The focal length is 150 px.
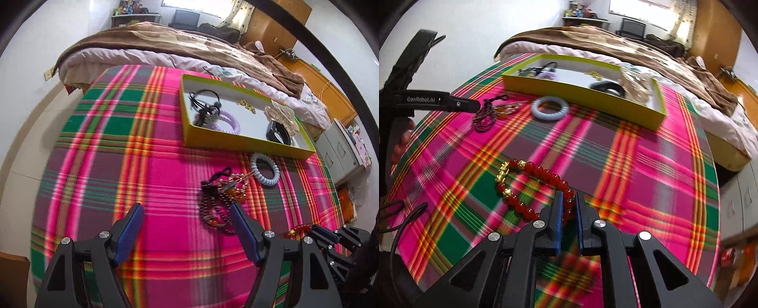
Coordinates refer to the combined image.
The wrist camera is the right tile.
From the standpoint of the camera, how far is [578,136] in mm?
173

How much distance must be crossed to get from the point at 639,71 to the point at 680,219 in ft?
2.04

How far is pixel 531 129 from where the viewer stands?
0.18 m

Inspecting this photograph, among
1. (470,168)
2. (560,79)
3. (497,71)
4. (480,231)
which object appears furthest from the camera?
(497,71)

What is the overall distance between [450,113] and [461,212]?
0.20m

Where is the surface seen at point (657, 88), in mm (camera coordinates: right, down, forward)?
(178, -140, 224)

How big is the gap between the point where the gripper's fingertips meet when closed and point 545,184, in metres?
0.03

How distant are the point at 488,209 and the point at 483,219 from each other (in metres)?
0.01

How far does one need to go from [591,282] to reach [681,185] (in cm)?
14.8

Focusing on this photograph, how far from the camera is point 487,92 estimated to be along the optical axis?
0.24 m

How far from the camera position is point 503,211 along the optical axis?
0.12m

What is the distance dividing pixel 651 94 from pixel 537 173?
0.28 meters

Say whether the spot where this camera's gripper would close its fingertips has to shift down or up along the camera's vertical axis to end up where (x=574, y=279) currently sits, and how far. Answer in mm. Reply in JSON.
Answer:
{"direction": "down", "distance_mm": 59}

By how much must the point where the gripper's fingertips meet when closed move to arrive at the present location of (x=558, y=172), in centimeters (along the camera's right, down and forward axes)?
(-1.0, -2.3, 1.4)

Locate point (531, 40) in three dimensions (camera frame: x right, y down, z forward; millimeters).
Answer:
(-200, -662, 598)

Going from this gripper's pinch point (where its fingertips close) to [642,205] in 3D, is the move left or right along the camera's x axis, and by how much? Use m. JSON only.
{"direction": "right", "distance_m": 0.072}

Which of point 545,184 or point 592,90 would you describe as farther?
point 592,90

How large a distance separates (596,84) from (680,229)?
0.23 metres

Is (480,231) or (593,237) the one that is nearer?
(593,237)

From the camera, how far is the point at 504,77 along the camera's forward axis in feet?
0.70

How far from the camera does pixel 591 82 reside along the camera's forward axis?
25.4cm

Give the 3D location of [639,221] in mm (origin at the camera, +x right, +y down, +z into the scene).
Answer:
(67, 58, 116)

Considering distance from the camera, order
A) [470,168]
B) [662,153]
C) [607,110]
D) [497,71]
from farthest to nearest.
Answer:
[497,71], [607,110], [662,153], [470,168]

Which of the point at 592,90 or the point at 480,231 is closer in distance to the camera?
the point at 480,231

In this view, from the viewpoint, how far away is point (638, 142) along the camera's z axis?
172 mm

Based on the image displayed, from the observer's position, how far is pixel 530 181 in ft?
0.45

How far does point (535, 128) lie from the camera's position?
17.8cm
